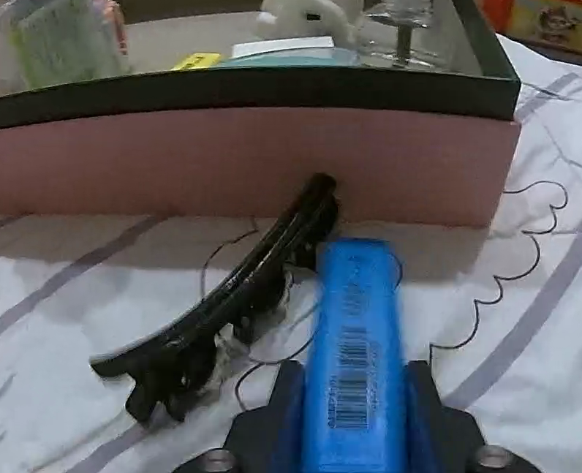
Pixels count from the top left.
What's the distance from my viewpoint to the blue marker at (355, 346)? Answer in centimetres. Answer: 10.9 centimetres
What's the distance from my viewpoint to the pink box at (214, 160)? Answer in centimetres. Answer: 14.6 centimetres
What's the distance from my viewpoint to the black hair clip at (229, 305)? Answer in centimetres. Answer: 12.0 centimetres
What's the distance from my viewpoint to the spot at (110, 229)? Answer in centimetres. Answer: 16.5 centimetres
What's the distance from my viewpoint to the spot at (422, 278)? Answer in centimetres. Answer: 13.6 centimetres
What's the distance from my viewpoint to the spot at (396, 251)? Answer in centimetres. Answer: 14.5 centimetres
